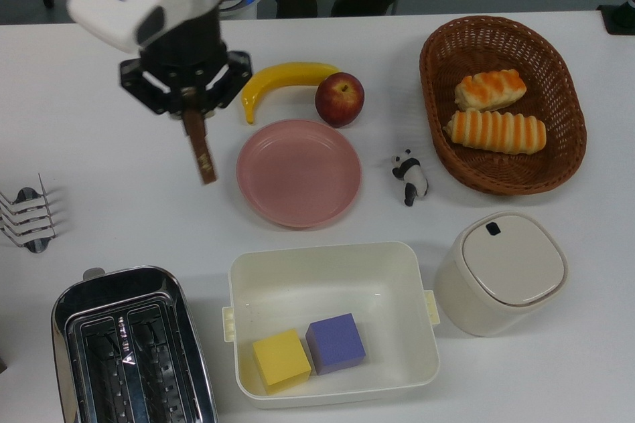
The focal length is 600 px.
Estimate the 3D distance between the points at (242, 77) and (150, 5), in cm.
15.5
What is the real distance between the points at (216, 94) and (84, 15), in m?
0.18
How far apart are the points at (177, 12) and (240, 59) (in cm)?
12.1
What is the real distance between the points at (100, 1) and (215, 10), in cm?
10.2
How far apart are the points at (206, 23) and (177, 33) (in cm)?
2.6
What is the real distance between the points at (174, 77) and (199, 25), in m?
0.08
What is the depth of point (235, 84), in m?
0.59
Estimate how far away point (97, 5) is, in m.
0.45
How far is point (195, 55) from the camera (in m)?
0.52
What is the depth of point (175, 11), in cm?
46.5
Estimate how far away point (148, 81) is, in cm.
59.9
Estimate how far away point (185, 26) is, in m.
0.49
